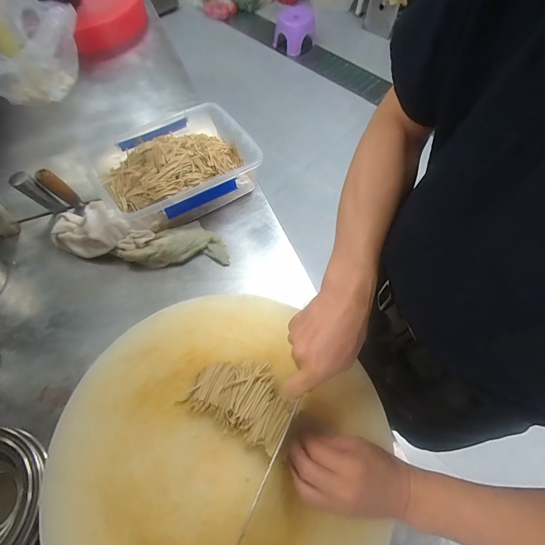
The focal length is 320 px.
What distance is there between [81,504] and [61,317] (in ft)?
0.992

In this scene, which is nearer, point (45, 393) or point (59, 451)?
point (59, 451)

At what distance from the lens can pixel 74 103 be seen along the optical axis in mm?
822

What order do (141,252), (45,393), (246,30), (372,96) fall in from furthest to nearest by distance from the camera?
(246,30)
(372,96)
(141,252)
(45,393)

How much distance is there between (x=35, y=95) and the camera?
780 mm

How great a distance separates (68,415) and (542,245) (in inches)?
20.75

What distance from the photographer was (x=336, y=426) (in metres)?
0.427

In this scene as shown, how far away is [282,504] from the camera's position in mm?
386

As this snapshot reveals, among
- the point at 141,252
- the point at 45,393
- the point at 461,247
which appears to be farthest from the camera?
the point at 141,252

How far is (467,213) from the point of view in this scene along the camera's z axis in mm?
277

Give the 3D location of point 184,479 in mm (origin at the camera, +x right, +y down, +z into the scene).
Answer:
(-107, 252, 393)

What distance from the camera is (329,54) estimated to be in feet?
7.527

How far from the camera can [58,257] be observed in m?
0.621

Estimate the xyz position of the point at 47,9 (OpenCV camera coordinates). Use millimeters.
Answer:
(-527, -618, 756)

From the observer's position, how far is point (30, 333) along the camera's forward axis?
1.781 feet

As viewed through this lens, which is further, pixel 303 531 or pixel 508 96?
pixel 303 531

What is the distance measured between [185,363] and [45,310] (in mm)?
296

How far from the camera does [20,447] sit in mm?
411

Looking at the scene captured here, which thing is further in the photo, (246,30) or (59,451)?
(246,30)

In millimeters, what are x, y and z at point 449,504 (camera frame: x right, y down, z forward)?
(181, 238, 331)

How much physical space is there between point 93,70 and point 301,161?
112.5 cm

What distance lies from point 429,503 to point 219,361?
11.64 inches

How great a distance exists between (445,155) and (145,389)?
0.446m
